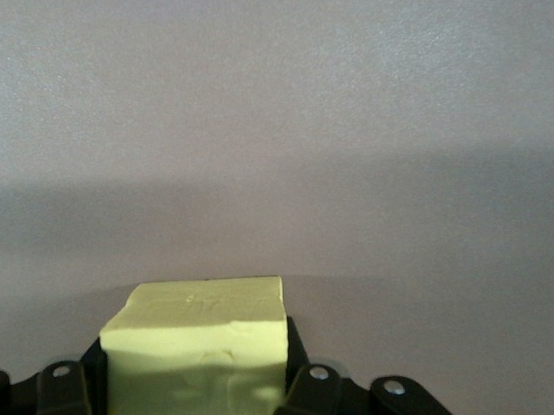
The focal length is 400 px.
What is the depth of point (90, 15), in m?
0.161
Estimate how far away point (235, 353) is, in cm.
11.8
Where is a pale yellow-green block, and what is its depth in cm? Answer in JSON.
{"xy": [196, 348], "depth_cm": 11.9}
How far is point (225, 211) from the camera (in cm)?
17.0
